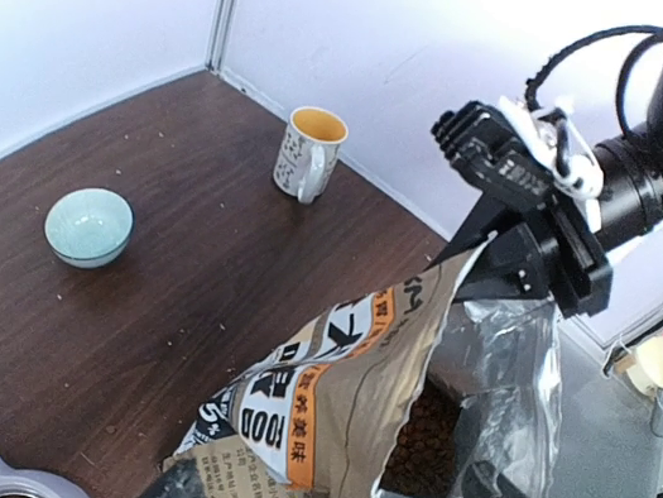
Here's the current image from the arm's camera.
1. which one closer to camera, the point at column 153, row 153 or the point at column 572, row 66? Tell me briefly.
Should be the point at column 572, row 66.
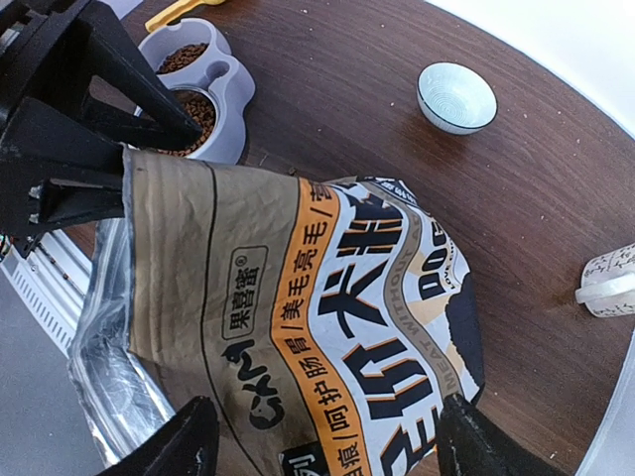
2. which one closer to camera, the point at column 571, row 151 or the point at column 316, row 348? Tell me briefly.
Should be the point at column 316, row 348.
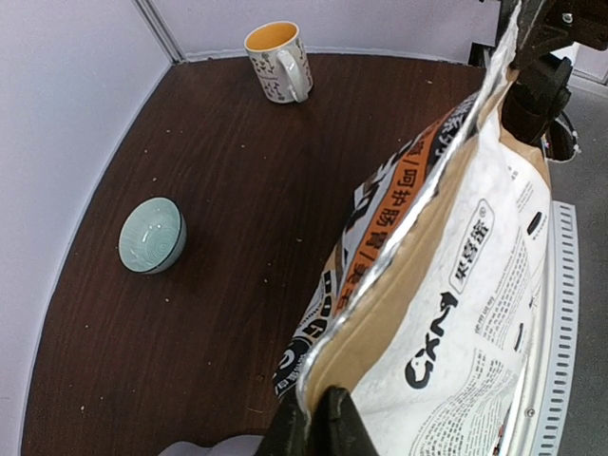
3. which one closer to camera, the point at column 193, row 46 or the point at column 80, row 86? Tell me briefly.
Should be the point at column 80, row 86.
